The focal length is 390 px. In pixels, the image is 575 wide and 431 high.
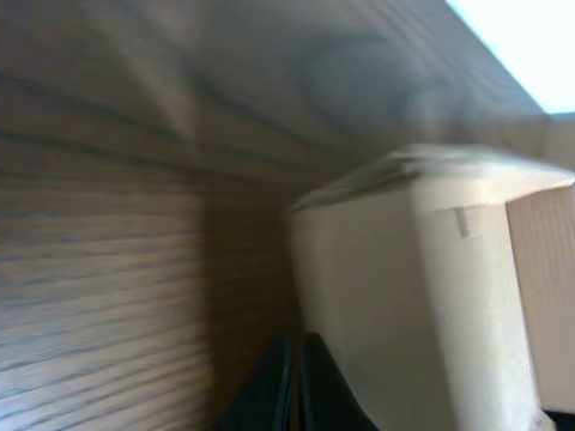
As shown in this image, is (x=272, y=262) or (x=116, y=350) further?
(x=272, y=262)

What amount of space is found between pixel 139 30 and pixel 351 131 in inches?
5.48

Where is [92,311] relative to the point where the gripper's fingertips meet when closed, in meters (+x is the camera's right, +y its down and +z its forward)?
(-0.064, -0.002, 0.032)

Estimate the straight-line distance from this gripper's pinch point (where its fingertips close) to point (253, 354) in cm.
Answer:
9.9

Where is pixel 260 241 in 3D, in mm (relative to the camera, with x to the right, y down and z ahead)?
(-13, 12, 185)

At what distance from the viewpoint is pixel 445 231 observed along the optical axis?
0.374 ft

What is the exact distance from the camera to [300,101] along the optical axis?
0.20m

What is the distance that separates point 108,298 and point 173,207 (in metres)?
0.04

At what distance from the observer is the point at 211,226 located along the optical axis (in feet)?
0.53

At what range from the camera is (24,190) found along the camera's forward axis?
0.363 ft

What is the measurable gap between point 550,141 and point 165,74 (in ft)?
2.85

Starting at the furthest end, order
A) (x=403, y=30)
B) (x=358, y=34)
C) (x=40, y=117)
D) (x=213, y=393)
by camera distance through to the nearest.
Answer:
(x=403, y=30)
(x=358, y=34)
(x=213, y=393)
(x=40, y=117)

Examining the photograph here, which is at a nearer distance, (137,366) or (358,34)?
(137,366)

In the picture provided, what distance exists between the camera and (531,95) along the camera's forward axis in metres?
0.64

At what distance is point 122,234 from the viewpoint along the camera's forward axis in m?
0.13

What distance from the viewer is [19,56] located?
10.7 cm

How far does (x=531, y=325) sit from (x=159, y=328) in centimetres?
21.2

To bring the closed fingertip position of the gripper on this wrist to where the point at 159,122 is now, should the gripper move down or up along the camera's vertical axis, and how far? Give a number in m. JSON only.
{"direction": "up", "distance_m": 0.067}

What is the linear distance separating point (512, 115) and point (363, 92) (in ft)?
1.39

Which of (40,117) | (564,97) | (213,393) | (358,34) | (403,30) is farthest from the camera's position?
(564,97)

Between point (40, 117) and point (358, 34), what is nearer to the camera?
point (40, 117)

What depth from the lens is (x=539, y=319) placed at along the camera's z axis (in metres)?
0.23

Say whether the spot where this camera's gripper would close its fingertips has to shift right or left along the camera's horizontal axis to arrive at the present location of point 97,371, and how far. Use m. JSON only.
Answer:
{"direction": "left", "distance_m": 0.064}

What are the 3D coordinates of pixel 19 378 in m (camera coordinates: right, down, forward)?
(-0.078, 0.048, 0.113)

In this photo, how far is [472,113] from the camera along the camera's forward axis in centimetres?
42.0

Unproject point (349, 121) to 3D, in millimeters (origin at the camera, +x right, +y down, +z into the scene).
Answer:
(37, -57, 235)
